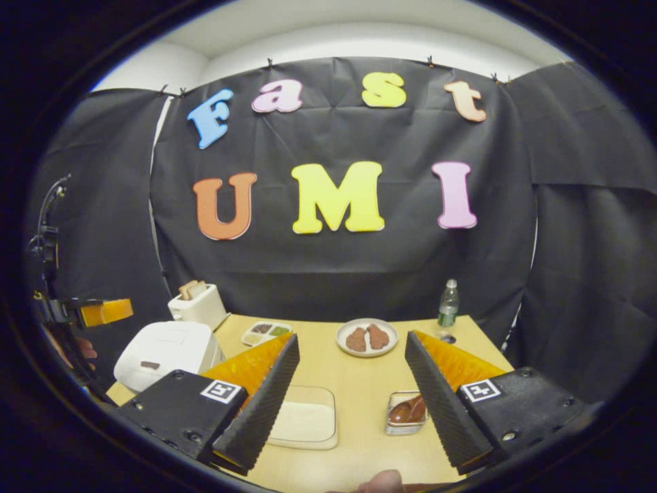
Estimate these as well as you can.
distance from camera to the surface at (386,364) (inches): 19.9
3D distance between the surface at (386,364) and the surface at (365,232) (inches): 20.7
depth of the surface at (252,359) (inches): 4.1
